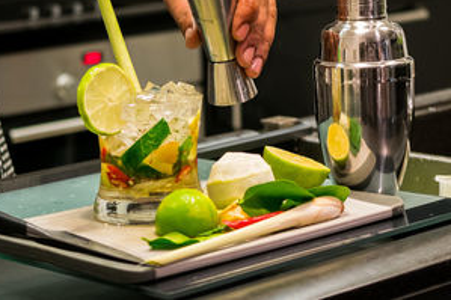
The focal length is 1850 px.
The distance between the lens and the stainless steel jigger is 1.70 m.
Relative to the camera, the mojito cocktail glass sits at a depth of 1.61 m.
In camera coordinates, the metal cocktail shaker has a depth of 1.68 m.
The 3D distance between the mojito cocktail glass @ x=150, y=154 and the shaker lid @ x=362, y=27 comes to 0.23 m.
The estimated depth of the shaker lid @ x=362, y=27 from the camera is 1.68 m.
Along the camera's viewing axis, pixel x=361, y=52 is 1.68 m out.
